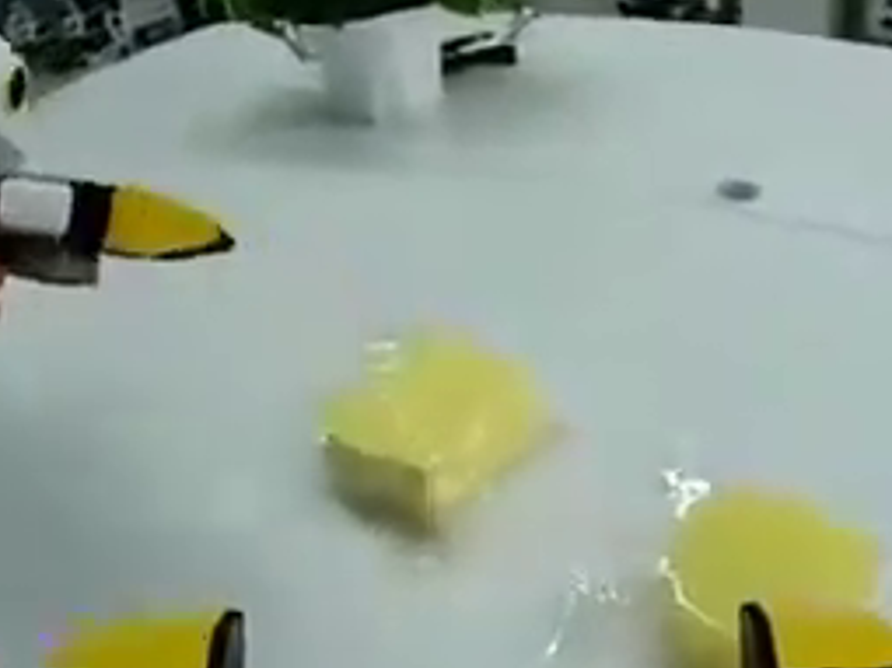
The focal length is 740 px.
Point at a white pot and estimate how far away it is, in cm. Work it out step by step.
Location: (383, 61)
Edge pixels: (323, 79), (437, 61)
Apparent size = √((437 − 323)² + (79 − 61)²) = 115 px
Actual size ≈ 13.6 cm
Depth = focal length × actual size / apparent size = 740 × 13.6 / 115 = 87.5 cm
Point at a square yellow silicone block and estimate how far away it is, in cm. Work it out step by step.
Location: (442, 417)
Edge pixels: (346, 501), (506, 360)
Apparent size = √((506 − 346)² + (501 − 360)²) = 213 px
Actual size ≈ 10.6 cm
Depth = focal length × actual size / apparent size = 740 × 10.6 / 213 = 36.8 cm
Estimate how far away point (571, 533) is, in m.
0.320
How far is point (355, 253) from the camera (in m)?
0.579
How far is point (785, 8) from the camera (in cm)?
285.5
